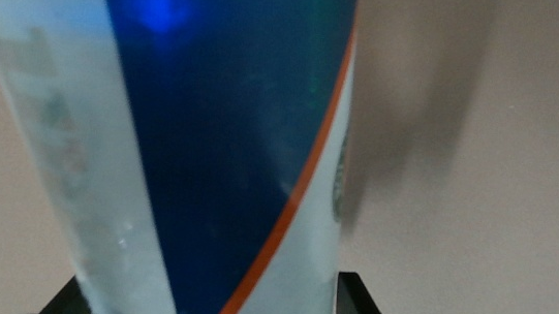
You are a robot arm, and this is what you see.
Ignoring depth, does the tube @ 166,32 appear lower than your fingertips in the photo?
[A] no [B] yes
A
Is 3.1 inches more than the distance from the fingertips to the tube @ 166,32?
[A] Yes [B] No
B
